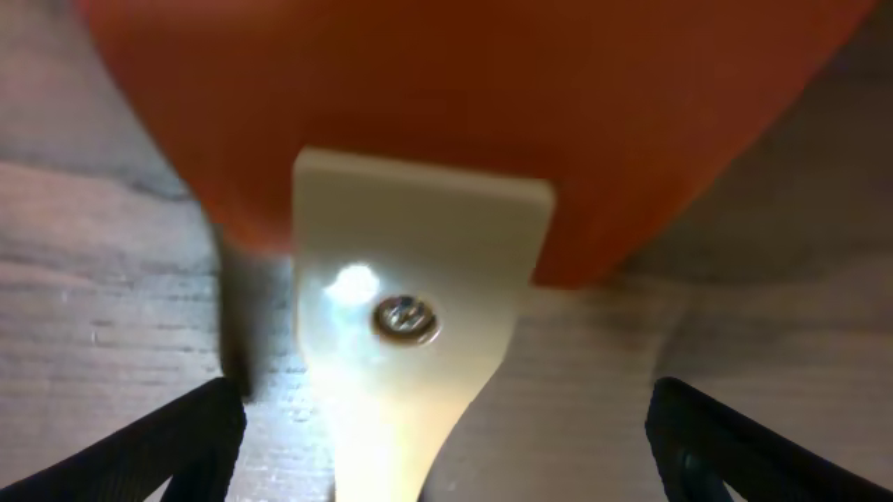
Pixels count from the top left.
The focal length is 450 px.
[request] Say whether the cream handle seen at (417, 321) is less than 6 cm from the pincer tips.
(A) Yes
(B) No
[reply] A
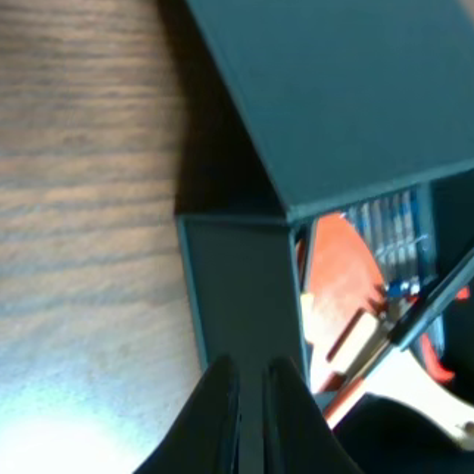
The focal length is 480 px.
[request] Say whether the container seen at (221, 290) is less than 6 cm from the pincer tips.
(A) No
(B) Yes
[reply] A
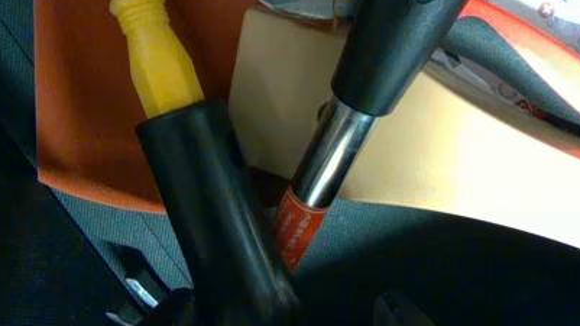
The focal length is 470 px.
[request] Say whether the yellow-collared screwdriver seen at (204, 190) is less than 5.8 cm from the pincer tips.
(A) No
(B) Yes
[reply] B
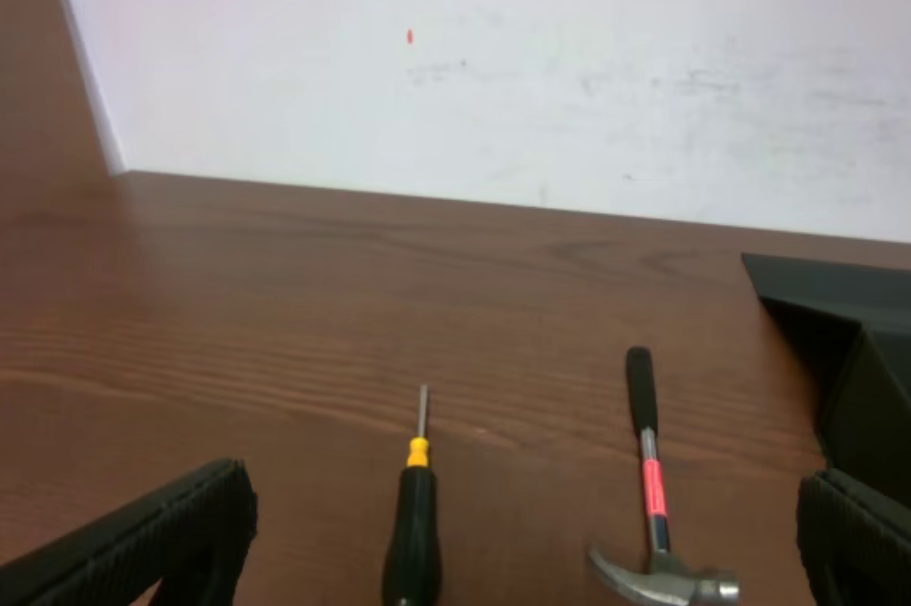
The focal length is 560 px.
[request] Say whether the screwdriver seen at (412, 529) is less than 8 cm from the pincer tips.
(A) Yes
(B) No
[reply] B
